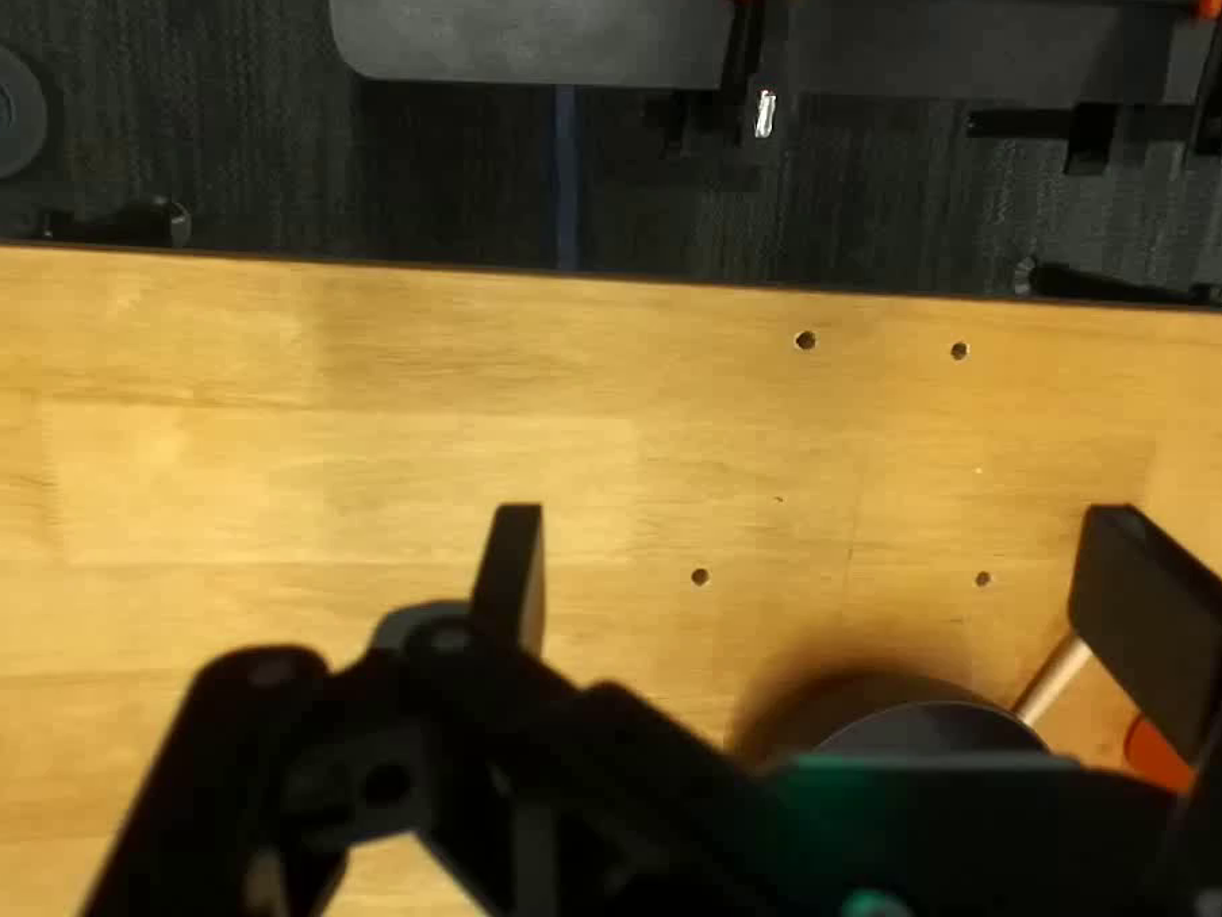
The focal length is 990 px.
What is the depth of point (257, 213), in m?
1.231
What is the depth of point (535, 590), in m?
0.141
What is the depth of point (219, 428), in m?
0.459
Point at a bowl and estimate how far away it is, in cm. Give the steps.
Location: (934, 729)
Edge pixels: (831, 733), (1027, 726)
Apparent size = √((1027 - 831)² + (733 - 726)²) = 196 px
Physical size ≈ 10.0 cm
Distance from the camera = focal length × physical size / apparent size = 990 × 10.0 / 196 = 50.5 cm
